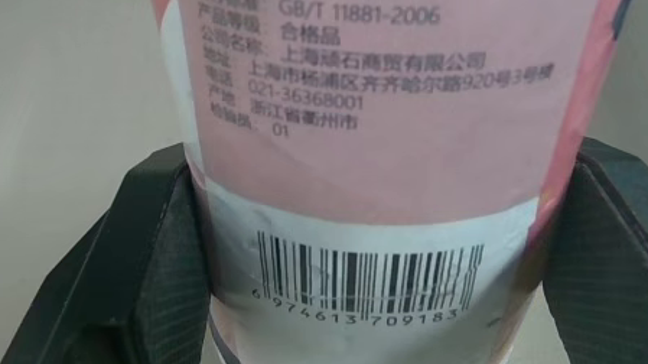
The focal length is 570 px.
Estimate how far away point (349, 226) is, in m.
0.06
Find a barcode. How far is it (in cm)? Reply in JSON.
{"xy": [361, 283], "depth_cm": 6.5}
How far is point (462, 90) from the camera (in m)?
0.06
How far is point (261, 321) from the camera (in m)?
0.07
